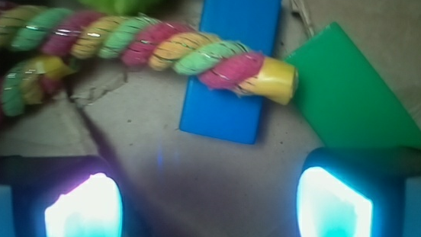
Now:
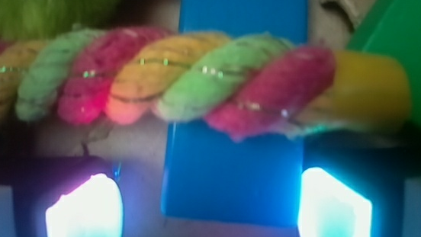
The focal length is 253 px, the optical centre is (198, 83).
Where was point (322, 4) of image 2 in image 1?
[291, 13]
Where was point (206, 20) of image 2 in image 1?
[213, 14]
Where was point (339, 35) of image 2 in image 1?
[298, 36]
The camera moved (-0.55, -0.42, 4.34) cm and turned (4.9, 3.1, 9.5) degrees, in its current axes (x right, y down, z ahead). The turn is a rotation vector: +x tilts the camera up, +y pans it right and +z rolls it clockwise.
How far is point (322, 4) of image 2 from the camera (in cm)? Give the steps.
In image 1: (291, 13)
Lens distortion: small
Without the rotation = (291, 13) rotated by (-4.9, -3.1, -9.5) degrees = (263, 24)
Disparity in x = 263 - 322 = -59 px
Pixels from centre = 263 - 198 = 65 px
Depth = (focal length * move right - pixels from centre * move ahead) / disparity = (253 * (-0.55) - 65 * 4.34) / (-59) = (-139.15 - 282.1) / (-59) = -421.25 / (-59) = 7.1 cm
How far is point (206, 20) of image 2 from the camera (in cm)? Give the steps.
In image 1: (213, 14)
Lens distortion: small
Without the rotation = (213, 14) rotated by (-4.9, -3.1, -9.5) degrees = (190, 36)
Disparity in x = 190 - 206 = -16 px
Pixels from centre = 190 - 198 = -8 px
Depth = (focal length * move right - pixels from centre * move ahead) / disparity = (253 * (-0.55) - (-8) * 4.34) / (-16) = (-139.15 - (-34.72)) / (-16) = -104.43 / (-16) = 6.5 cm
